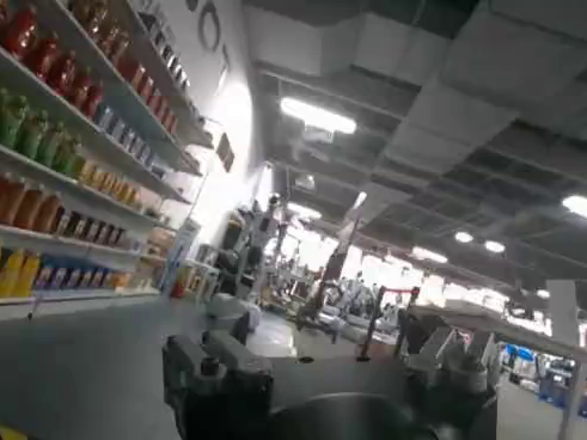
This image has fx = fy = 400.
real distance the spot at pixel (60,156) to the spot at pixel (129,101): 76 cm.
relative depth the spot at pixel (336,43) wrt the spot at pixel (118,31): 331 cm.
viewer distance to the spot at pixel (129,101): 274 cm.
